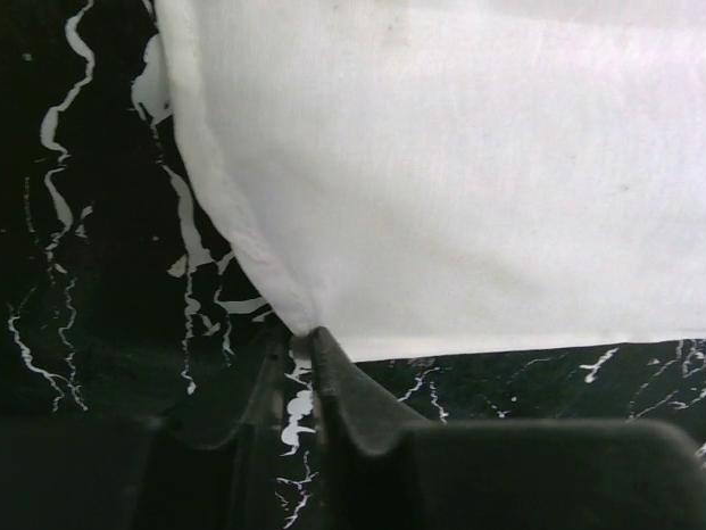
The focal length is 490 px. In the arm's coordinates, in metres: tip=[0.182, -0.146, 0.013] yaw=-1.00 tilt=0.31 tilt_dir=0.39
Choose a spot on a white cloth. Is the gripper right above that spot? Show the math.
White cloth: pixel (490, 171)
Where the gripper would land: (294, 336)
Offset right in the image ≈ 0.049 m
Offset up in the image ≈ 0.052 m
Image right, in the arm's axes = (cos(yaw), sin(yaw)) = (cos(-1.00), sin(-1.00)) = (0.540, -0.841)
Image up, in the arm's axes = (-sin(yaw), cos(yaw)) = (0.841, 0.540)
Move = offset right × image right + offset up × image up = 0.049 × (0.540, -0.841) + 0.052 × (0.841, 0.540) = (0.070, -0.013) m
New position = tip + move = (0.182, -0.146) + (0.070, -0.013) = (0.252, -0.159) m
Length of the move = √(0.070² + (-0.013)²) = 0.071 m
Lined up (within 0.02 m)? 0.071 ≥ 0.02, so no
